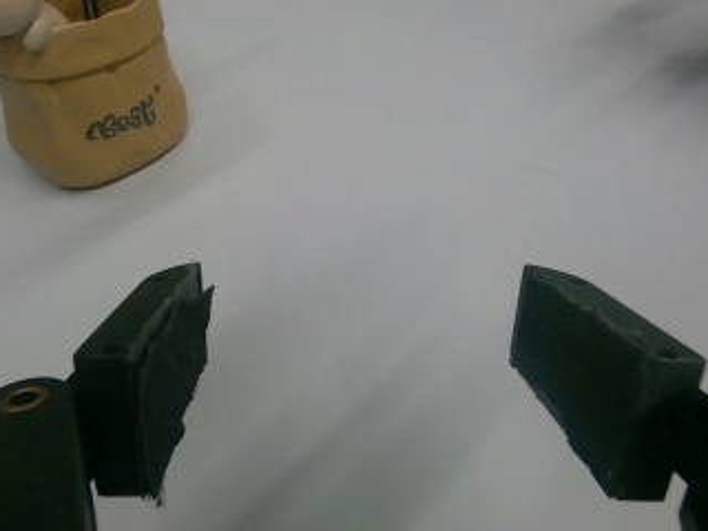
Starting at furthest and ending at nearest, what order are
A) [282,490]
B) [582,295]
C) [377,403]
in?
[377,403] > [282,490] > [582,295]

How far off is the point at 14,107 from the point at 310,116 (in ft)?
0.48

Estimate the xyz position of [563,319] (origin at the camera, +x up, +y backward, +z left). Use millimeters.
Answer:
(-10, -87, -36)

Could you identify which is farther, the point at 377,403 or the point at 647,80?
the point at 647,80

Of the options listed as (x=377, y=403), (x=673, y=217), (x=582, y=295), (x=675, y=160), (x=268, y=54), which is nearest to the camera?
(x=582, y=295)

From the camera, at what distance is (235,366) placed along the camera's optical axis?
181 mm

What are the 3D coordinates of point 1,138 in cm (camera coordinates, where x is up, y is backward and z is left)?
(6.8, -23.9, 18.8)

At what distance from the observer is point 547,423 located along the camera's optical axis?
18.2 cm

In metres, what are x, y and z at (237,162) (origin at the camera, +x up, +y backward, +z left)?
(0.054, -0.245, 0.061)

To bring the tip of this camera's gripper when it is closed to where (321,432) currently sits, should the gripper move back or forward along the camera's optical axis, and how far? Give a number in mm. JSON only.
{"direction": "forward", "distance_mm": 57}

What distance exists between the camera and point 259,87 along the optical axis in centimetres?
28.4

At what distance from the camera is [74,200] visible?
220 mm

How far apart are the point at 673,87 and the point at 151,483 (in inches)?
14.75

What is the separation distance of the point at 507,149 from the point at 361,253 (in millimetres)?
113

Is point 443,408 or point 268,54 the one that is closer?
point 443,408

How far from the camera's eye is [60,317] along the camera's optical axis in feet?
0.60

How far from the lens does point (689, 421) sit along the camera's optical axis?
0.235 ft

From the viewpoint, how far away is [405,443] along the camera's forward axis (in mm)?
171

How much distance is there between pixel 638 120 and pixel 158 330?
12.37 inches

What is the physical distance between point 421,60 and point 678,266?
0.623 ft

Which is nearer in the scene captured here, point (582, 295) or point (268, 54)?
point (582, 295)

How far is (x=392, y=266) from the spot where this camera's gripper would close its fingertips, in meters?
0.10

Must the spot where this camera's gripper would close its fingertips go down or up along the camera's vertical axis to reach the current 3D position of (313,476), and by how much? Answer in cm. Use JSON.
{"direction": "down", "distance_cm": 6.5}

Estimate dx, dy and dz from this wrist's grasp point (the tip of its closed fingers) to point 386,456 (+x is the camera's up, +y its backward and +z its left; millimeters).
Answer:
(-60, -55, -9)

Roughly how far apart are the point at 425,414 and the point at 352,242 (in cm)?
8.3

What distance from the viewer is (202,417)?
0.17m

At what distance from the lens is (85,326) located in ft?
0.60
